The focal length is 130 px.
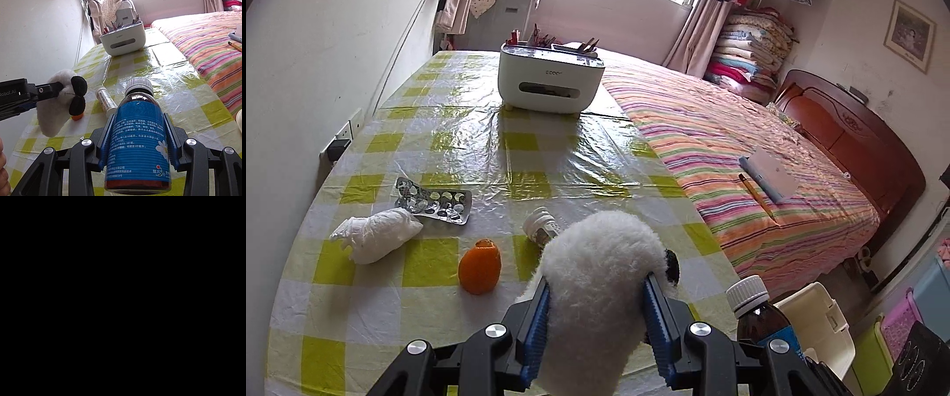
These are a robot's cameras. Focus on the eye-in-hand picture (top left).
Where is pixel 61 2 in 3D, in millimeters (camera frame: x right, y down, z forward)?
(-624, -891, 923)

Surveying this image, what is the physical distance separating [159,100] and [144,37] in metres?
0.369

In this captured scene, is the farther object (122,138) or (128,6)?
(128,6)

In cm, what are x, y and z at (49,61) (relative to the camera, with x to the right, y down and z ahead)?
(-51.2, -24.4, 80.8)

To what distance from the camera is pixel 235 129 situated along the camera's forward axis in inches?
5.30

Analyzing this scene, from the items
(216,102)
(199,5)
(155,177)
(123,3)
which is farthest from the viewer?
(199,5)

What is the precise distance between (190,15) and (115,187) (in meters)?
1.474

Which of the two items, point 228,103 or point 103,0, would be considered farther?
point 103,0

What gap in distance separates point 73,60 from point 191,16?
46.99 inches

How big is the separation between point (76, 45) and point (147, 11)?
179.8 centimetres

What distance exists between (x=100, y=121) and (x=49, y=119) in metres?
0.128

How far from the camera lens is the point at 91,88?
1.355 feet

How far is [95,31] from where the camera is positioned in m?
1.566

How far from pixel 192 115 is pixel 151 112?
0.136 m

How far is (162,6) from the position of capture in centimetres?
204.5

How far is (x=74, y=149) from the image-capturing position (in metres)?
0.074

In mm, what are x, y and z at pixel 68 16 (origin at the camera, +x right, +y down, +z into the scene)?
(-556, -783, 1049)

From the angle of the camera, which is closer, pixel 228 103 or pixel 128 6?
pixel 228 103

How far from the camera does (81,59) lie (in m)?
0.797

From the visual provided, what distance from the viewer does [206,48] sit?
0.354 metres

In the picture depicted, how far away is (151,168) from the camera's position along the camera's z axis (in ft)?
0.220

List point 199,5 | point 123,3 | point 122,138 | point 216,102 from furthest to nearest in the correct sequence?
point 199,5
point 123,3
point 216,102
point 122,138

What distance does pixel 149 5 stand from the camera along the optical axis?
81.25 inches
